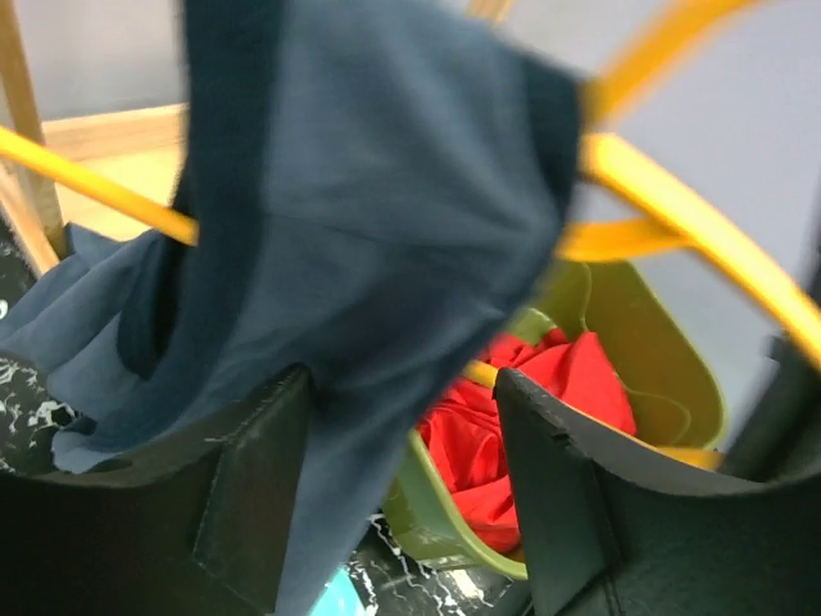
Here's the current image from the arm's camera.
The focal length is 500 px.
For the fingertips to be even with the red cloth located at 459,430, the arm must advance 141 millimeters.
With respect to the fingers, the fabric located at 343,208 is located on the left.
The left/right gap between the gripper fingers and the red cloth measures 46 millimeters to the right.
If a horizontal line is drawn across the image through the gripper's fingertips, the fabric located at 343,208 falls above it.
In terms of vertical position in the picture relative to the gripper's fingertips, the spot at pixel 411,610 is further down.
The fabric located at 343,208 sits 91 millimeters from the camera.
